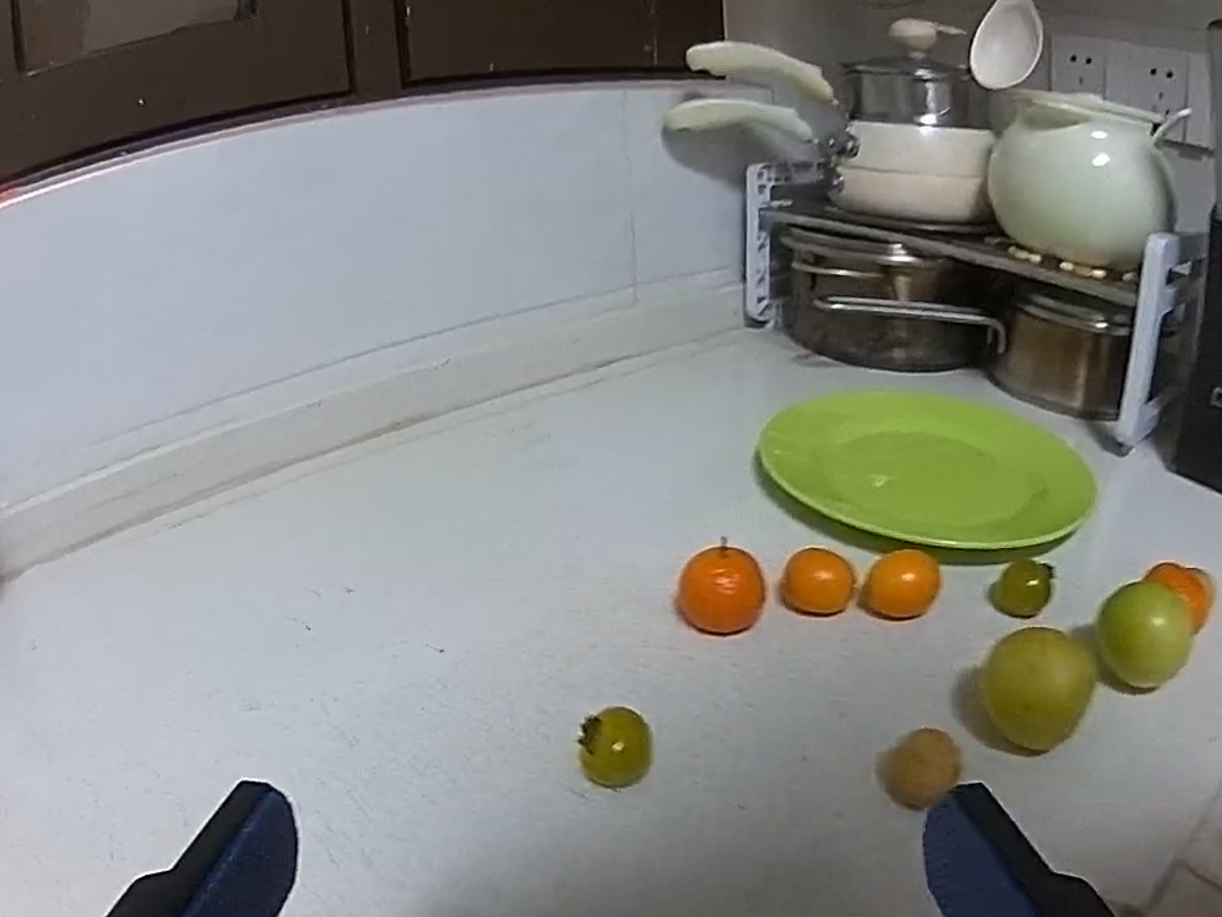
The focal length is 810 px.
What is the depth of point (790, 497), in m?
0.48
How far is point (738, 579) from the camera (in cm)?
35.9
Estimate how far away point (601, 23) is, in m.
0.63
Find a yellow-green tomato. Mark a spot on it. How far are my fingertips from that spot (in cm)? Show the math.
Where the fingertips would meet: at (608, 773), depth ≈ 13.1 cm
Yellow-green tomato: at (615, 749), depth ≈ 28.7 cm
Ahead = object depth - fingertip depth = 28.7 - 13.1 = 15.6 cm
Right of the fingertips ≈ 0.2 cm
Down from the fingertips ≈ 3.2 cm
Distance = √(ahead² + right² + down²) = √(15.6² + 0.2² + 3.2²) = 15.9 cm
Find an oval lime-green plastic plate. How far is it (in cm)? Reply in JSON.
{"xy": [922, 469], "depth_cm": 49.6}
